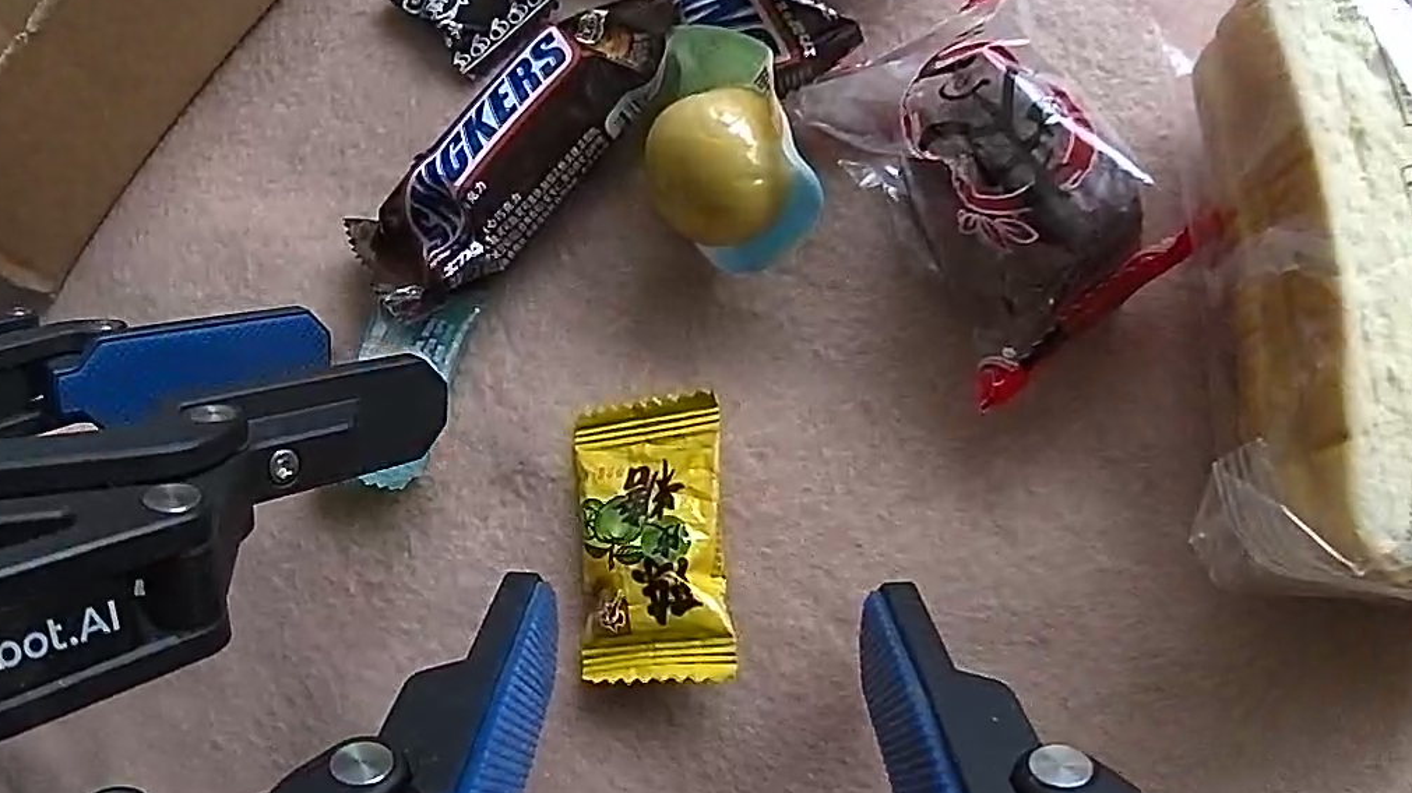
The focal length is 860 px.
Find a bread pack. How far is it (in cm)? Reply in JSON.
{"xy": [1408, 284], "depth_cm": 8.9}
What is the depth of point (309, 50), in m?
0.19
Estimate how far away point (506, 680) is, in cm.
9.2
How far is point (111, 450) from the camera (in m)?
0.08
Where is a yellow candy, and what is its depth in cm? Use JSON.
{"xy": [650, 559], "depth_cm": 13.4}
